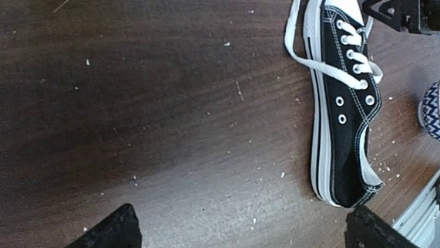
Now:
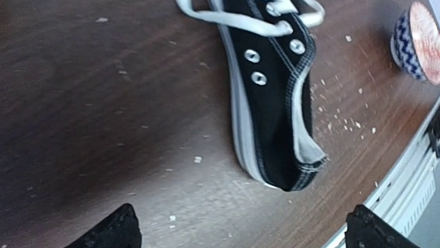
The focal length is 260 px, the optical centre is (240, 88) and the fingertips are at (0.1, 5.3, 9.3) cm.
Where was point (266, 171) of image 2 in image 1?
[335, 189]
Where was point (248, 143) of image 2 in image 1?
[324, 166]
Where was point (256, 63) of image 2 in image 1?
[341, 107]
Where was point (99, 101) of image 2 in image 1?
[216, 112]
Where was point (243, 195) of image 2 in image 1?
[307, 209]
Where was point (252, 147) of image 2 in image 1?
[327, 169]
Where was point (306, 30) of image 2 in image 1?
[377, 89]
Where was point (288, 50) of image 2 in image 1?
[363, 102]
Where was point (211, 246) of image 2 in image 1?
out of view
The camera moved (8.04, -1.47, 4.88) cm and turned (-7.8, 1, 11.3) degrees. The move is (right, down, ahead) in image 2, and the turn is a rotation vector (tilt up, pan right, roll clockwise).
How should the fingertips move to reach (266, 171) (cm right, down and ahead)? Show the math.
In image 1: (335, 189)
Lens distortion: too large to triangulate
Depth by eye: about 18.3 cm
Right of the camera: about 1.9 cm
Down from the camera: about 6.0 cm
Offset = (right, down, depth) - fingertips = (1.9, 6.0, 18.3) - (0.1, 5.3, 9.3) = (1.8, 0.7, 9.0) cm
Between the fingers? no
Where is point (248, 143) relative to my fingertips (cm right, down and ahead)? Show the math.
In image 1: (324, 166)
Lens distortion: too large to triangulate
Depth by eye: about 19.0 cm
Right of the camera = (x - centre x) * depth / focal length = (248 - 240) * 19.0 / 260 = 0.6 cm
Down from the camera = (y - centre y) * depth / focal length = (143 - 88) * 19.0 / 260 = 4.0 cm
Offset = (right, down, depth) - fingertips = (0.6, 4.0, 19.0) - (0.1, 5.3, 9.3) = (0.5, -1.3, 9.7) cm
Between the fingers? no
